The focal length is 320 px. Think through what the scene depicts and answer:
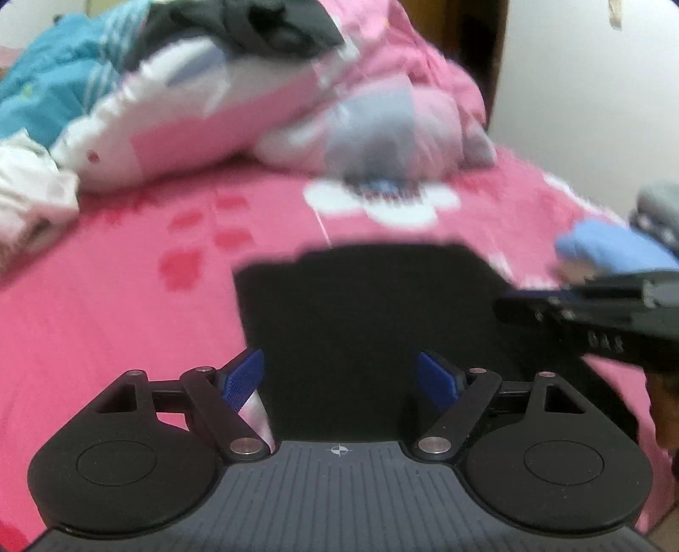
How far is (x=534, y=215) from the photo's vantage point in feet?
1.49

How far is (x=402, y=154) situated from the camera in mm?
433

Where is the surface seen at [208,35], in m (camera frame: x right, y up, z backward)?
(-0.178, 0.327, -0.305)

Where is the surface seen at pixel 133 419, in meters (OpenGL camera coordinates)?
(-0.052, -0.034, -0.062)

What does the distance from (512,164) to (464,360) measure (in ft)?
2.31

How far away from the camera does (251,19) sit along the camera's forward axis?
0.950ft

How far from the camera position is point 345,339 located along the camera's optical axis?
0.21 metres

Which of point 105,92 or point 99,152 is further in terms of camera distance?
point 105,92

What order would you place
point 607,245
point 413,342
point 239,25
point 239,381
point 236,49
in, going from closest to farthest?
point 239,381, point 413,342, point 607,245, point 239,25, point 236,49

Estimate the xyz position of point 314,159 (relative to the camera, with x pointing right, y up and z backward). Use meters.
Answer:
(-0.040, 0.176, -0.439)

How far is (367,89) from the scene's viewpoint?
0.48 metres

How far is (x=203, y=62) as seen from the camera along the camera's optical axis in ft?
1.01

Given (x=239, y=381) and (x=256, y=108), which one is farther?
(x=256, y=108)

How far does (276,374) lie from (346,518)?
0.481 ft

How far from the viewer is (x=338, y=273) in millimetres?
263

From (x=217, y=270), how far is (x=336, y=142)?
0.26 m

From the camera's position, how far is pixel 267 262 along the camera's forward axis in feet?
0.90

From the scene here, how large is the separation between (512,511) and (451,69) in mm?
1073

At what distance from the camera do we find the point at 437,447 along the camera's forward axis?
61mm

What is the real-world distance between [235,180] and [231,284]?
24.0 cm

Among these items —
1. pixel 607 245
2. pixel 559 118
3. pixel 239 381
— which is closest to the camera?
pixel 239 381

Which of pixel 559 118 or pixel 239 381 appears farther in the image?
pixel 559 118

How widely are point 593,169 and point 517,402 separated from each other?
1605 millimetres
